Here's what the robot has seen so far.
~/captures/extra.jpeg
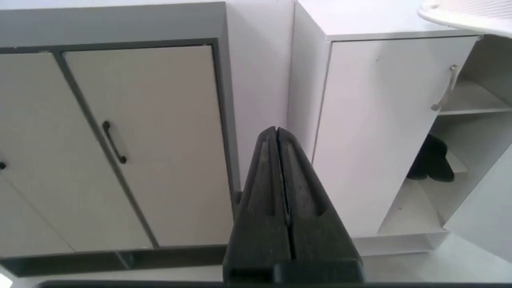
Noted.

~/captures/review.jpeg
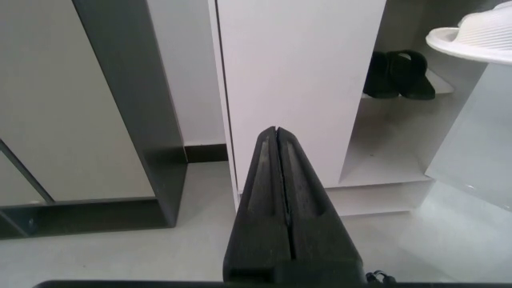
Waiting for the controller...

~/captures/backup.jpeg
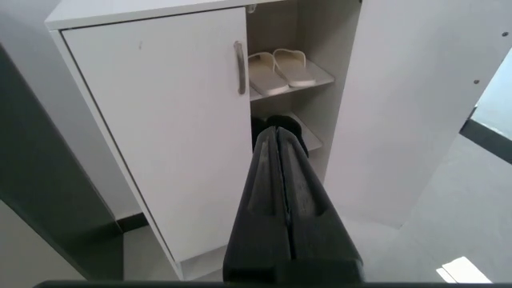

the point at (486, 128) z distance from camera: 43 inches
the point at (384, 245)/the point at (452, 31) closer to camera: The point at (452, 31)
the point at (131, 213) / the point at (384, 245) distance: 26 inches
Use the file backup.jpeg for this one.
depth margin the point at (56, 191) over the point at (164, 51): 6 inches
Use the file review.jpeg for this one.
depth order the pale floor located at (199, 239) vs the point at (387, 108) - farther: The point at (387, 108)
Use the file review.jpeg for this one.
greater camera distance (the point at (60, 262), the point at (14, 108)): The point at (60, 262)
